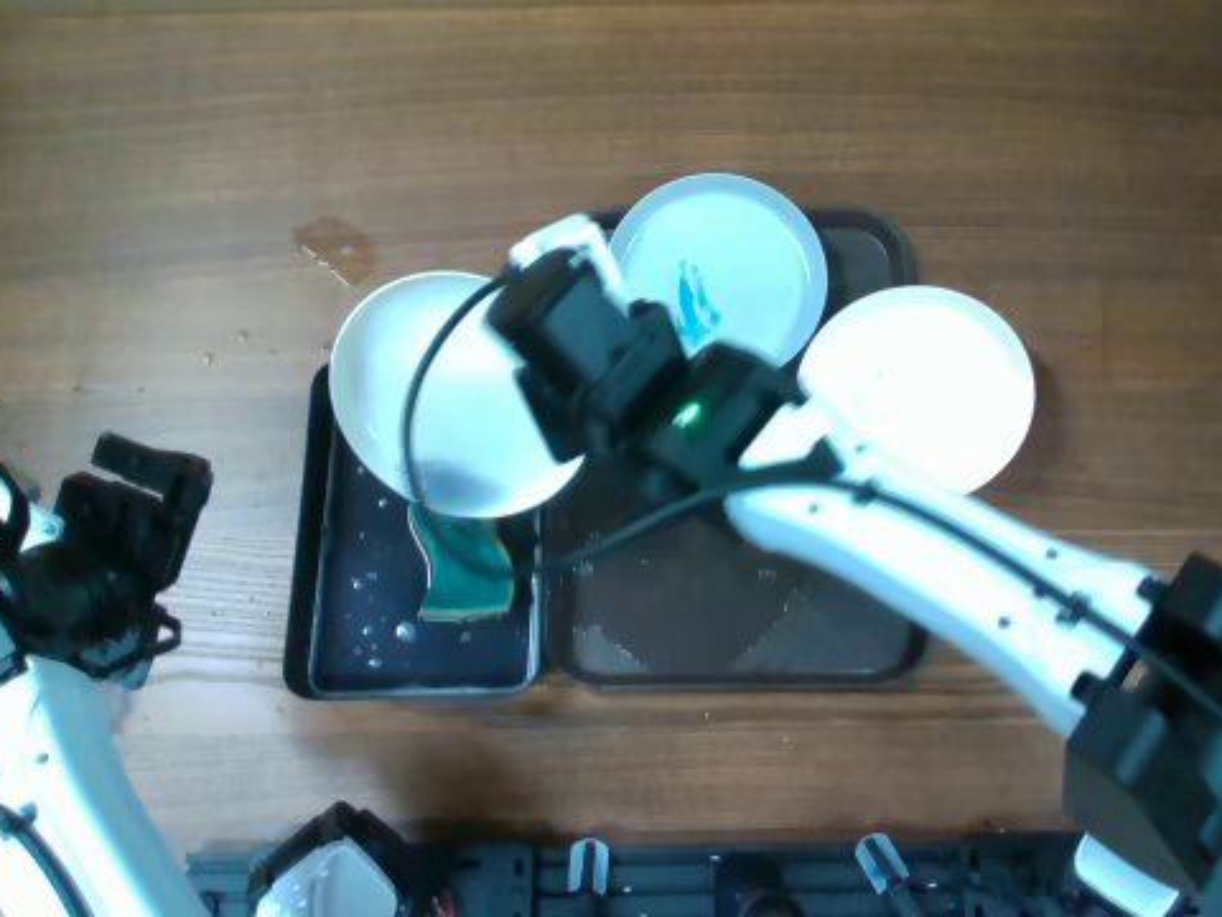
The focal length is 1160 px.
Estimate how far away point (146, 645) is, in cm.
69.3
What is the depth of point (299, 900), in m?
0.628
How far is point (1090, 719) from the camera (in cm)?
42.2
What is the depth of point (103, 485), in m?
0.631
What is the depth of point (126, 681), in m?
0.680
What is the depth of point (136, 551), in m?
0.635
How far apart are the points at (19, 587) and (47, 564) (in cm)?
9.4
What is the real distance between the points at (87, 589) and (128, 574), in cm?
3.6
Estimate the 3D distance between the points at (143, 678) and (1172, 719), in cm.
55.7
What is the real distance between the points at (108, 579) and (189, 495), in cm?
6.8
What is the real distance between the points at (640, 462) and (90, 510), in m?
0.316
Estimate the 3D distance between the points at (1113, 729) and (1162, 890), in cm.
24.2
